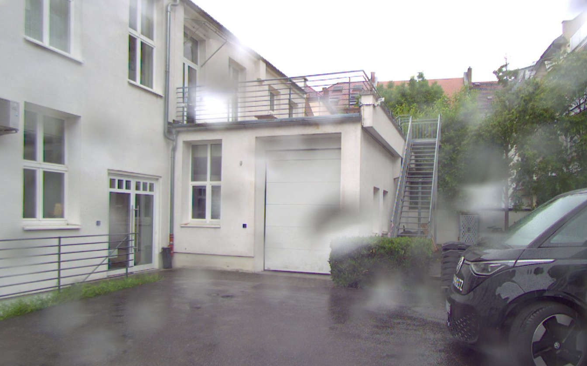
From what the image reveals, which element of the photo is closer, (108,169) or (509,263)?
(509,263)

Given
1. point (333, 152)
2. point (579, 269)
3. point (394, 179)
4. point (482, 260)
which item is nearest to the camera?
point (579, 269)

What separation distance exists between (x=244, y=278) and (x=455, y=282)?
795 centimetres

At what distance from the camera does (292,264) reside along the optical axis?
1206 cm

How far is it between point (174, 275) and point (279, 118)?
5.42 meters

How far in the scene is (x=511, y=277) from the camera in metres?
3.98

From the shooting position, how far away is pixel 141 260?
1267 cm

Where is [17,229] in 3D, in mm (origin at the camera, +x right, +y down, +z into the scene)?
(-5413, 891, 8564)

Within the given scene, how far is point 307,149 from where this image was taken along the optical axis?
12126 millimetres

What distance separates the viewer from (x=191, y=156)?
13457mm

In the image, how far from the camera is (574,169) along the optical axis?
15.4 m

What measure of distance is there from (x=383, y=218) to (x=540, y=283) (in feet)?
36.8

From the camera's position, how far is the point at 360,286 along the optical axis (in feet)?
28.5

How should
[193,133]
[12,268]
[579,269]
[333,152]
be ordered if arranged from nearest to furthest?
1. [579,269]
2. [12,268]
3. [333,152]
4. [193,133]

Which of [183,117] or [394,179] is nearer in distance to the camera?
[183,117]

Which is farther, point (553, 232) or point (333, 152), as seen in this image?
point (333, 152)

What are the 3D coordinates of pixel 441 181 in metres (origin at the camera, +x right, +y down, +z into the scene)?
(7.02, -0.07, 20.13)

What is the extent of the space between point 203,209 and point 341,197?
4.33 metres

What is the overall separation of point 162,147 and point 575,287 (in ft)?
36.8

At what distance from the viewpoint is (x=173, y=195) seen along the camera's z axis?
12.8 metres

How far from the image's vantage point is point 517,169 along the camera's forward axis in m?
15.1

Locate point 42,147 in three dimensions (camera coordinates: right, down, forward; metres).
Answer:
(-6.35, -0.84, 11.16)

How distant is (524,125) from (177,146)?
1355 cm
